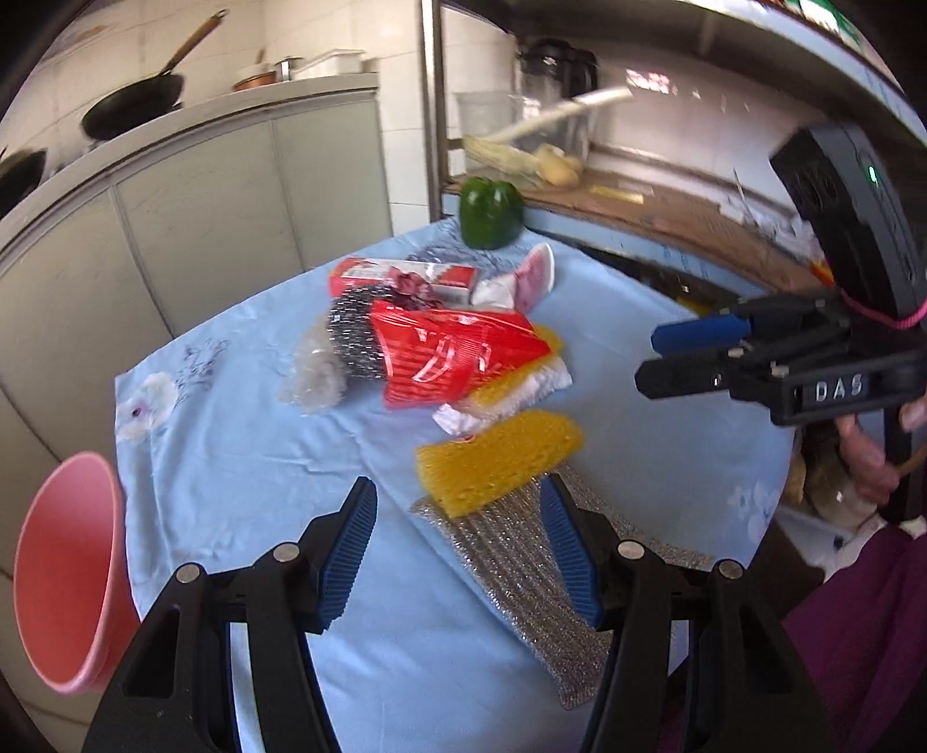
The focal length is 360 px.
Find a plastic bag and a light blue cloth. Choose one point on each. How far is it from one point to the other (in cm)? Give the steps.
Plastic bag: at (439, 354), depth ~ 18.4 cm
Light blue cloth: at (420, 668), depth ~ 12.4 cm
Offset across the image ~ 14.3 cm
Depth offset = 18.4 - 12.4 = 6.0 cm
Straight-line distance = sqrt(offset across the image**2 + depth offset**2) = sqrt(14.3**2 + 6.0**2) = 15.5 cm
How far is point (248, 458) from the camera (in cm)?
20.6
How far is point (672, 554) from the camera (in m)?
0.138
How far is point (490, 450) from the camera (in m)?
0.178
